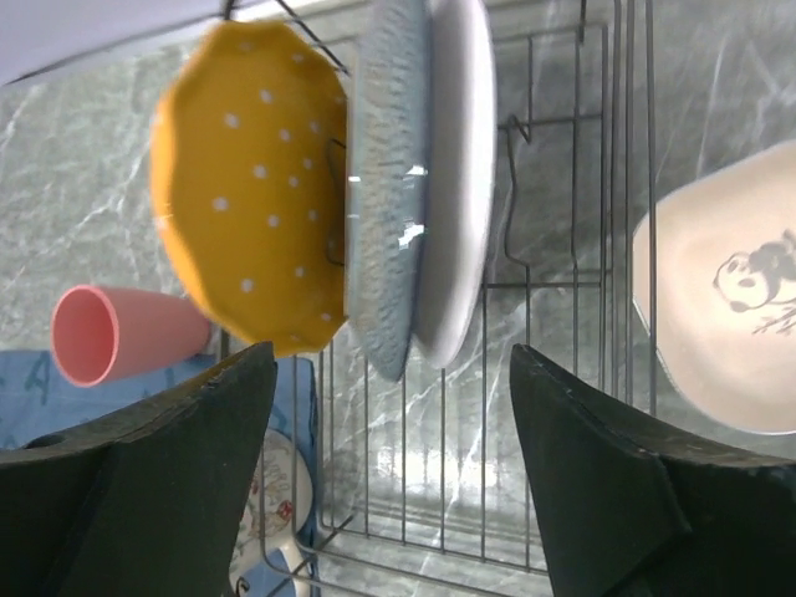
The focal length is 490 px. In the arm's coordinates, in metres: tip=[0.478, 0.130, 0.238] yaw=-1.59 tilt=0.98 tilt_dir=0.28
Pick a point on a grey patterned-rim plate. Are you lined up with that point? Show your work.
Grey patterned-rim plate: pixel (389, 187)
Where the gripper would land if it went straight down: (459, 345)
Offset right in the picture ≈ -0.013 m
Offset up in the picture ≈ 0.060 m
Picture right, in the arm's axes = (cos(yaw), sin(yaw)) = (cos(-1.59), sin(-1.59)) = (-0.019, -1.000)
Picture up, in the arm's axes = (-sin(yaw), cos(yaw)) = (1.000, -0.019)
Move = offset right × picture right + offset up × picture up = -0.013 × (-0.019, -1.000) + 0.060 × (1.000, -0.019) = (0.060, 0.012) m
Target = tip + move = (0.478, 0.130) + (0.060, 0.012) = (0.538, 0.142) m
Distance to move = √(0.060² + 0.012²) = 0.061 m
Lined up (within 0.02 m)? 0.061 ≥ 0.02, so no
